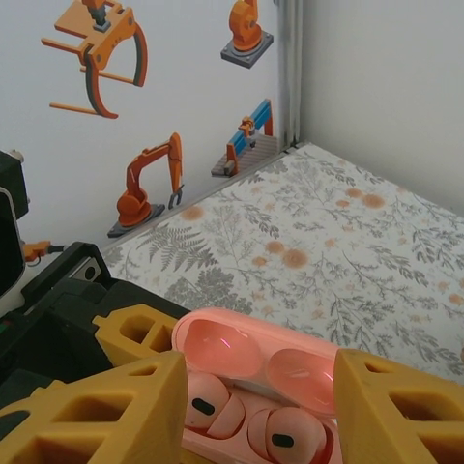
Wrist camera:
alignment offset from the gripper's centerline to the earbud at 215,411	left by 1.4 centimetres, down by 2.7 centimetres
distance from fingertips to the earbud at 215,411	3.2 centimetres
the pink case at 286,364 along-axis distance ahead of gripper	1.5 centimetres
